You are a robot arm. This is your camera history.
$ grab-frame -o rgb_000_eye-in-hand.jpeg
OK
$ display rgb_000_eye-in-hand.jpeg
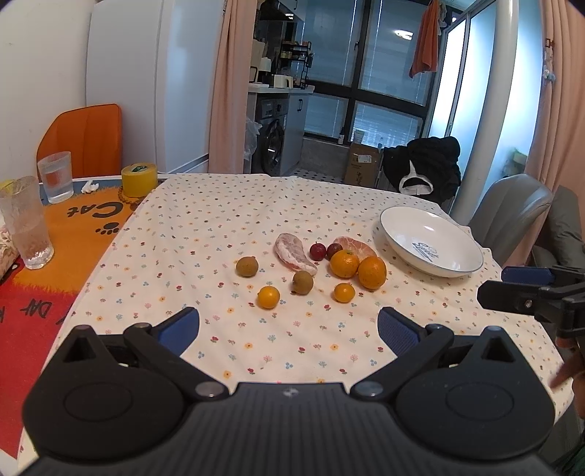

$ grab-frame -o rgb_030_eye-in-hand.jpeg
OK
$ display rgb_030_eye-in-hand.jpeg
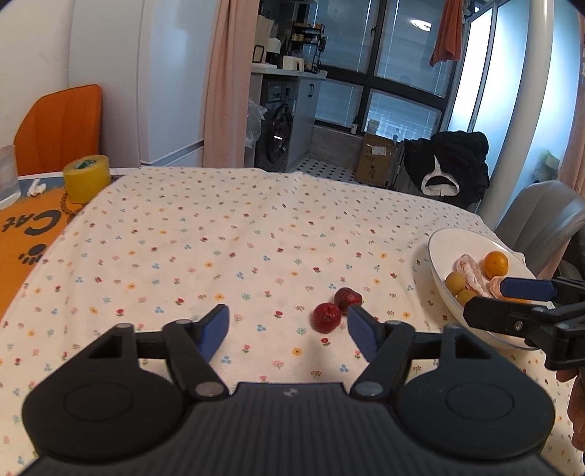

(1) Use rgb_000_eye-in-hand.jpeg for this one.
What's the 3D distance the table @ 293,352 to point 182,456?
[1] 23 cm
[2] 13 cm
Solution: [1] 23 cm
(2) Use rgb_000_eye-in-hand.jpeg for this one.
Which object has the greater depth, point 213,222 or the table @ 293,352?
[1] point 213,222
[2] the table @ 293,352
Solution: [1] point 213,222
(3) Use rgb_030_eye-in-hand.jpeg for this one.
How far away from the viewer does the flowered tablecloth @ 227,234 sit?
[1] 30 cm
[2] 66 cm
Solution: [1] 30 cm
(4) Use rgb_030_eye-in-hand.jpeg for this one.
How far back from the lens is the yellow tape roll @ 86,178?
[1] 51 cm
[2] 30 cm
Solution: [2] 30 cm
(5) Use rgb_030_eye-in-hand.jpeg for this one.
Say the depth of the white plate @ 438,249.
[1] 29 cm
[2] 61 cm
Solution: [1] 29 cm
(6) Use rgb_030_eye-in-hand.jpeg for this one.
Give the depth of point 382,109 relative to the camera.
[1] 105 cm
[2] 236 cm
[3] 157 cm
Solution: [2] 236 cm
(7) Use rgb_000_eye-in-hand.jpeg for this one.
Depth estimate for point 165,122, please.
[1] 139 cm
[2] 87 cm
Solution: [2] 87 cm
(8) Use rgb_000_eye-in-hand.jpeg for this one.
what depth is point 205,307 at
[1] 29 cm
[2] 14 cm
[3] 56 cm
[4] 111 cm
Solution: [1] 29 cm
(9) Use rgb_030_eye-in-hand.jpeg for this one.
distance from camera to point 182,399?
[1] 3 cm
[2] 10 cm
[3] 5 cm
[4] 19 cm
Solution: [3] 5 cm
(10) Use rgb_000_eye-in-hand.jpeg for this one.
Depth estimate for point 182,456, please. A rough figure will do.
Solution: 4 cm
